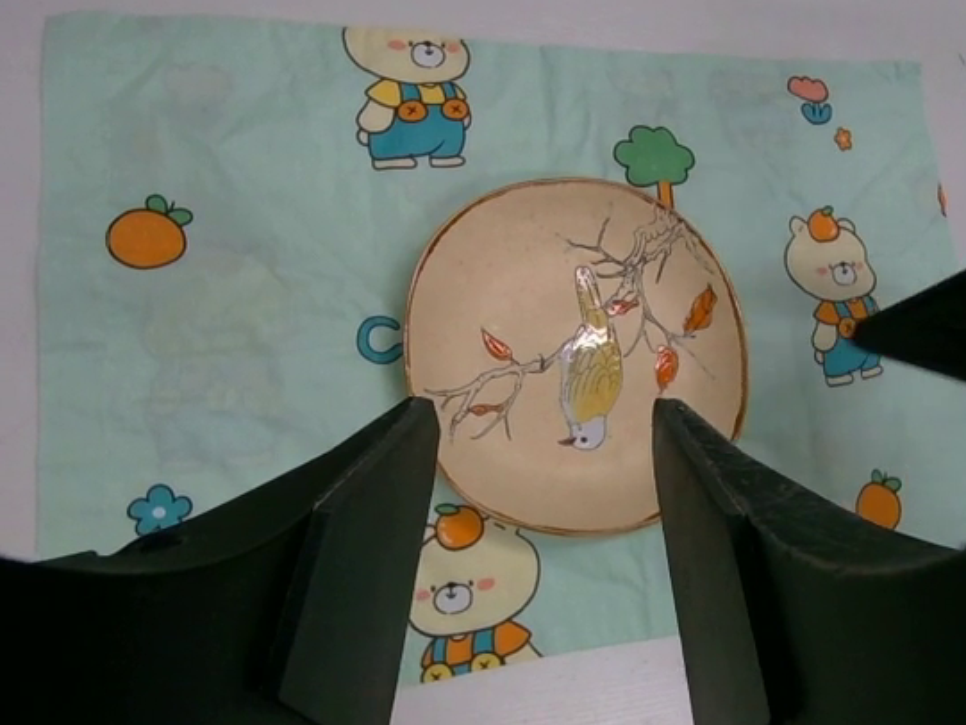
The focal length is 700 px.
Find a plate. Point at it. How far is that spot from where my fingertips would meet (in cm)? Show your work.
Where the fingertips would meet: pixel (539, 411), depth ≈ 14.9 cm
Plate: pixel (568, 302), depth ≈ 39.7 cm
Ahead = object depth - fingertip depth = 39.7 - 14.9 = 24.8 cm
Right of the fingertips ≈ 0.7 cm
Down from the fingertips ≈ -3.5 cm
Distance = √(ahead² + right² + down²) = √(24.8² + 0.7² + (-3.5)²) = 25.1 cm
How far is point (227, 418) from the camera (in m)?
0.342
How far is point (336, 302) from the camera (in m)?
0.367
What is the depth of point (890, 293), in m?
0.470
